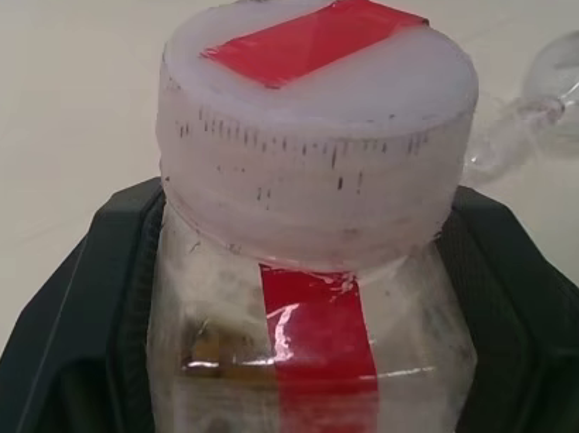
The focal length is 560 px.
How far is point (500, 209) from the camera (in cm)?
7.5
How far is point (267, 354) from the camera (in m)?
0.06
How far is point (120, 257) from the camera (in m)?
0.07
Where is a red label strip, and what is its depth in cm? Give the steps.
Location: (324, 364)
Edge pixels: (277, 376), (375, 367)
Span in the image = √((375 − 277)² + (376 − 367)²) = 98 px
True span ≈ 1.1 cm
Depth = focal length × true span / span in the image = 560 × 1.1 / 98 = 6.3 cm
